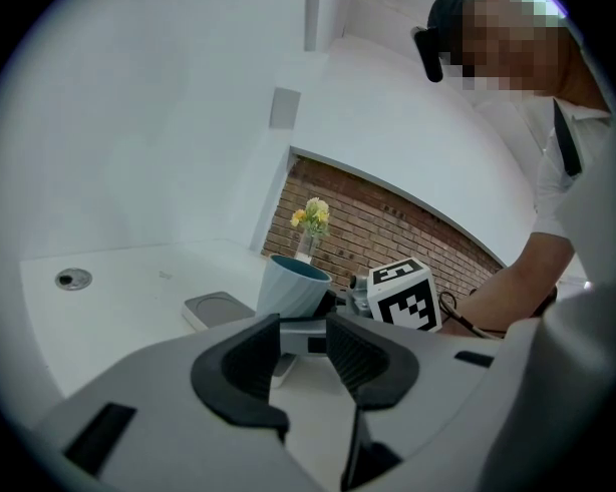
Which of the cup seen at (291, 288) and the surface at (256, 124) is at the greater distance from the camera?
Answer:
the surface at (256, 124)
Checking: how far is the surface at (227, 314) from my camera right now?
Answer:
approx. 20.8 cm
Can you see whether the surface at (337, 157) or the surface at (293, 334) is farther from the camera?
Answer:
the surface at (337, 157)
